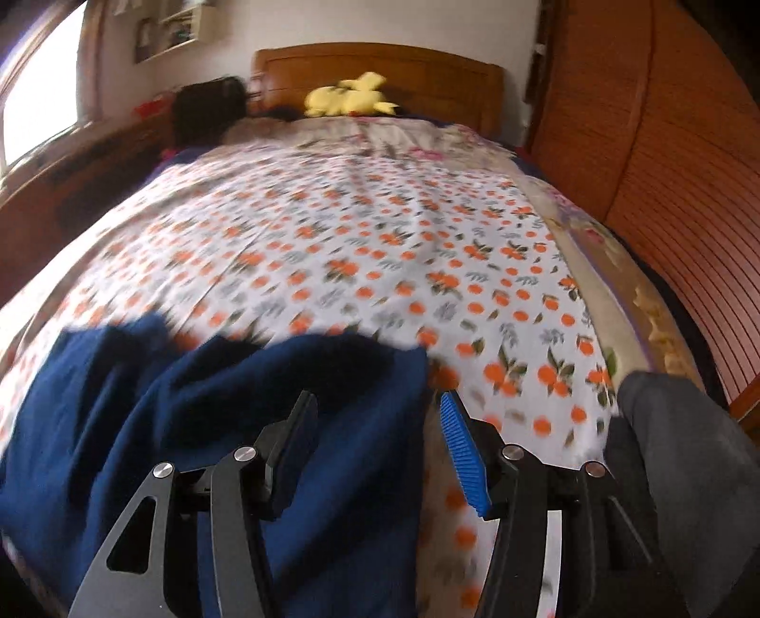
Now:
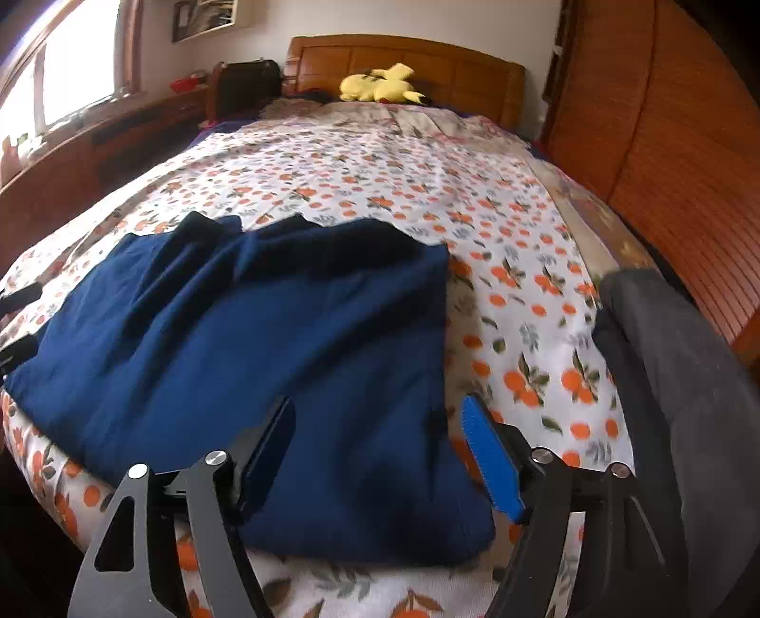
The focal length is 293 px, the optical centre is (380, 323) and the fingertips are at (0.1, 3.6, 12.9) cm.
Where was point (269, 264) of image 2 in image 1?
[192, 430]
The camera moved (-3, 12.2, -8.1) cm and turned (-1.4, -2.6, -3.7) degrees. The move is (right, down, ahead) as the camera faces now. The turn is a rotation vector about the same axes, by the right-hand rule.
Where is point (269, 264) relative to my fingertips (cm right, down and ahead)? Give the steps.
Match in image 1: (192, 430)
Lens distortion: too large to triangulate
Depth ≈ 26.3 cm
Right of the camera ≈ -10.6 cm
Down from the camera ≈ -5.7 cm
Offset = (right, down, depth) - fingertips = (-10.6, -5.7, 26.3) - (0.1, 3.6, 12.9) = (-10.7, -9.3, 13.4) cm
Between the fingers? no
